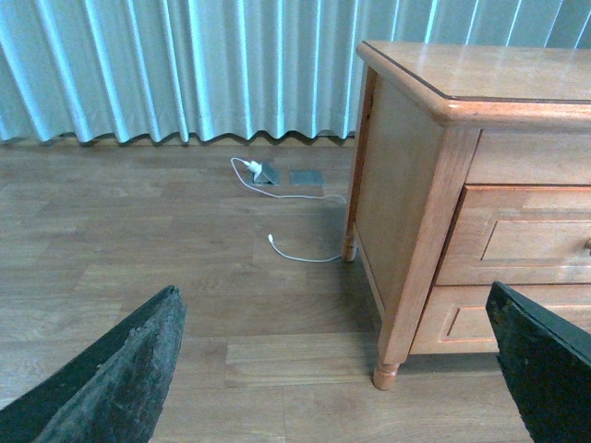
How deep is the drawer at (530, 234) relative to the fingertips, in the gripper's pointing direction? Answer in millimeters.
307
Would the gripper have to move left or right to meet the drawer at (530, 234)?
right
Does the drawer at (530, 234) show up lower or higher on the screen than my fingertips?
higher
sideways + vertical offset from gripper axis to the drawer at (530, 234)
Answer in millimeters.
282 to the right, then 164 down
